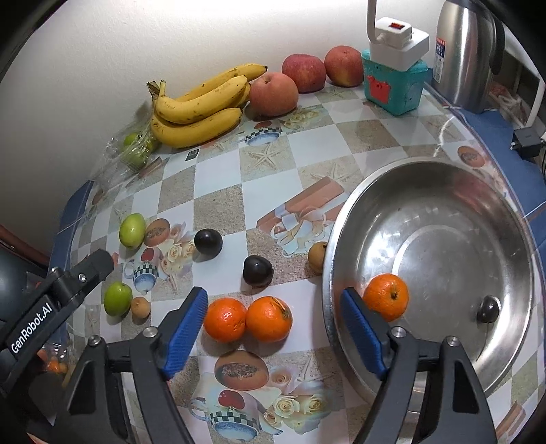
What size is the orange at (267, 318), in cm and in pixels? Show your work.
True size ≈ 3.5 cm
Opposite edges: (246, 318), (292, 318)
Size in pixels = 292 − 246 = 46 px
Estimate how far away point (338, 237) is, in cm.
15.3
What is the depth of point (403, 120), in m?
0.220
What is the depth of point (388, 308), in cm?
12.6
